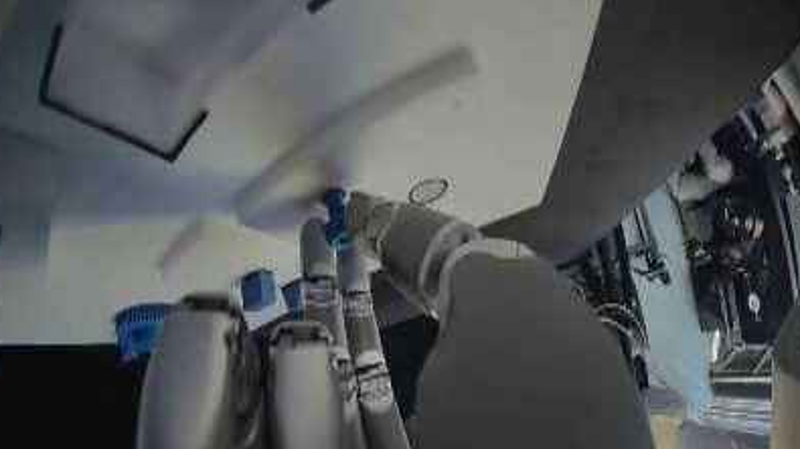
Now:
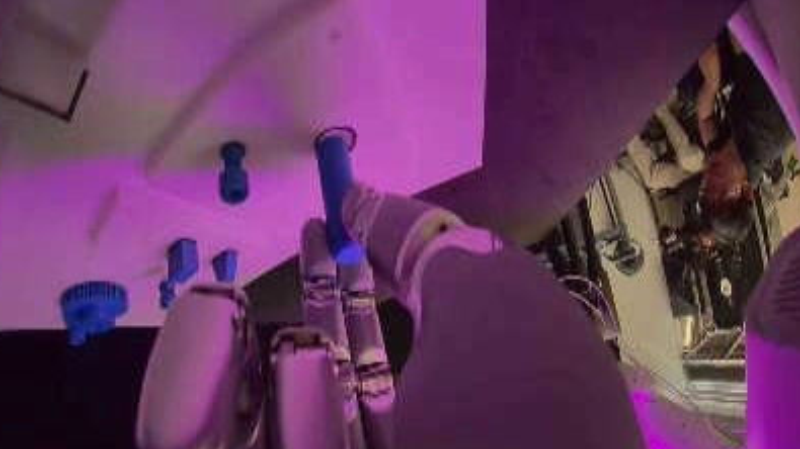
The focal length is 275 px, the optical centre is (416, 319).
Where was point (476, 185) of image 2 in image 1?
[533, 219]
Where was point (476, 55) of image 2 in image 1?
[562, 119]
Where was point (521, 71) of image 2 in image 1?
[592, 127]
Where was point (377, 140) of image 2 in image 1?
[461, 189]
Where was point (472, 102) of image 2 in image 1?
[548, 155]
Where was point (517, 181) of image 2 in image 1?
[568, 213]
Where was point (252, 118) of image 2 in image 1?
[354, 169]
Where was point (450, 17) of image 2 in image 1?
[550, 89]
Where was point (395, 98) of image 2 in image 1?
[487, 154]
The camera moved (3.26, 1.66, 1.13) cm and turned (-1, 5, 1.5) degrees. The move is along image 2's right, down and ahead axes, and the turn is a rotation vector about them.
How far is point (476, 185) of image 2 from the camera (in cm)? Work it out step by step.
Same point in image 1: (533, 219)
Lens distortion: too large to triangulate
Estimated depth ≈ 25.0 cm
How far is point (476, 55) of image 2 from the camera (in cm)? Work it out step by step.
Same point in image 1: (562, 119)
Lens distortion: too large to triangulate
Estimated depth ≈ 10.7 cm
